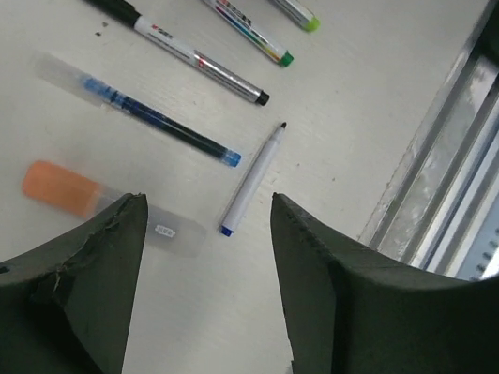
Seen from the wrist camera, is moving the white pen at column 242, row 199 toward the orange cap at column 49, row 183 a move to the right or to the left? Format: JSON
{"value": "left"}
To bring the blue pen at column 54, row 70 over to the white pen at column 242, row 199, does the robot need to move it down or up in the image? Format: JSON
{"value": "down"}
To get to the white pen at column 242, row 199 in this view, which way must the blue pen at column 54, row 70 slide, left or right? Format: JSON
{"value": "right"}
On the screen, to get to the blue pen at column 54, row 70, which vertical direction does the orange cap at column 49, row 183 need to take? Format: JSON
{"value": "up"}
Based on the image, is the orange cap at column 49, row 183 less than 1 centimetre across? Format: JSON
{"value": false}
